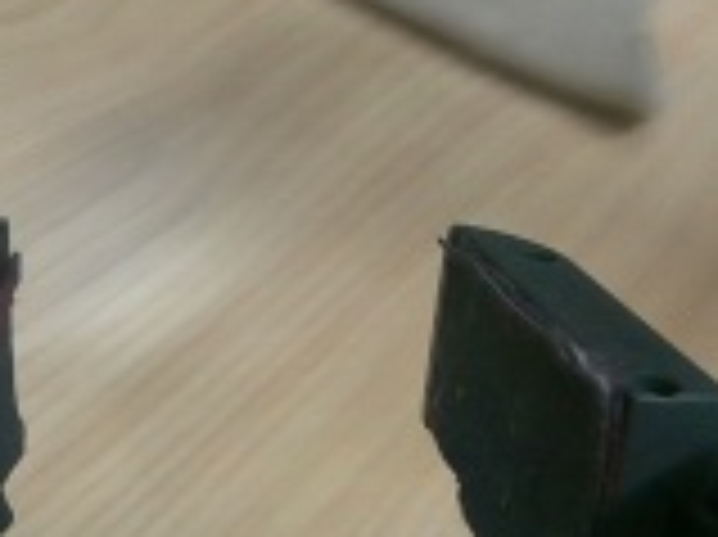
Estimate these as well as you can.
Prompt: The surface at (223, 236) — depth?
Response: Maybe 26.9 centimetres.

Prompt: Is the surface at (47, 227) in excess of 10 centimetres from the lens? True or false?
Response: True.

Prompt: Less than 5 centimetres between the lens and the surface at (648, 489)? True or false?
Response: False.

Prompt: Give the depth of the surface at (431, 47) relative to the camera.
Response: Depth: 34.5 centimetres.

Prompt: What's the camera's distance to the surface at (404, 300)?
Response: Close to 27.8 centimetres.

